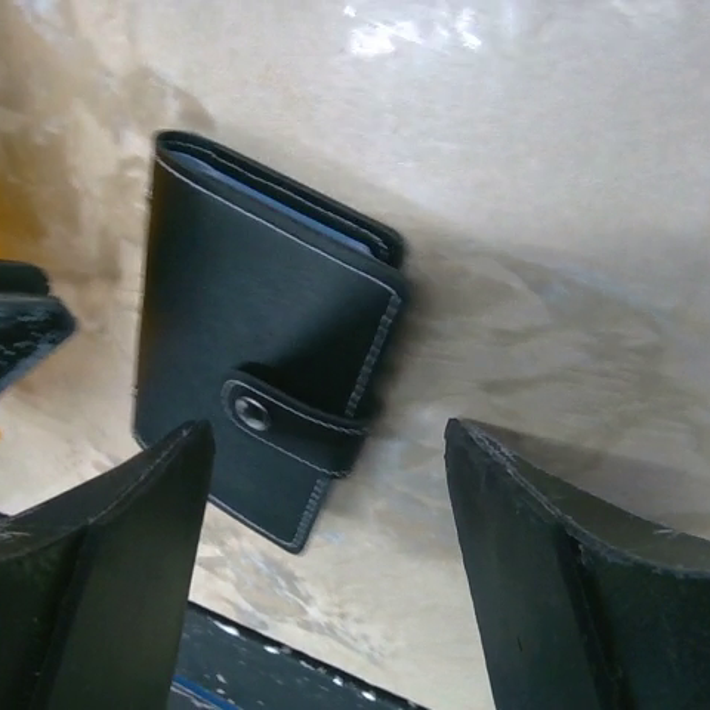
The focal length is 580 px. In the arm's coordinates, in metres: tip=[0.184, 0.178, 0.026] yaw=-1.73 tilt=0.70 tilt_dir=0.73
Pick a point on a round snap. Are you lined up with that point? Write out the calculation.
Round snap: at (253, 414)
Spot straight below the gripper: (327, 434)
Error right in the image: about -0.021 m
Error up in the image: about 0.001 m
Image right, in the arm's axes = (cos(yaw), sin(yaw)) = (cos(-1.73), sin(-1.73)) = (-0.159, -0.987)
Image up, in the arm's axes = (-sin(yaw), cos(yaw)) = (0.987, -0.159)
Move = error right * image right + error up * image up = -0.021 * (-0.159, -0.987) + 0.001 * (0.987, -0.159) = (0.004, 0.021) m
Goal = tip + move = (0.184, 0.178) + (0.004, 0.021) = (0.188, 0.199) m
Distance to move = sqrt(0.004^2 + 0.021^2) = 0.021 m
Lined up (within 0.02 m)? 0.021 >= 0.02, so no
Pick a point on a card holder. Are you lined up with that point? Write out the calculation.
Card holder: at (277, 296)
Spot straight below the gripper: (327, 434)
Error right in the image: about -0.014 m
Error up in the image: about 0.035 m
Image right, in the arm's axes = (cos(yaw), sin(yaw)) = (cos(-1.73), sin(-1.73)) = (-0.159, -0.987)
Image up, in the arm's axes = (-sin(yaw), cos(yaw)) = (0.987, -0.159)
Move = error right * image right + error up * image up = -0.014 * (-0.159, -0.987) + 0.035 * (0.987, -0.159) = (0.037, 0.008) m
Goal = tip + move = (0.184, 0.178) + (0.037, 0.008) = (0.221, 0.186) m
Distance to move = sqrt(0.037^2 + 0.008^2) = 0.038 m
Lined up (within 0.02 m)? 0.038 >= 0.02, so no
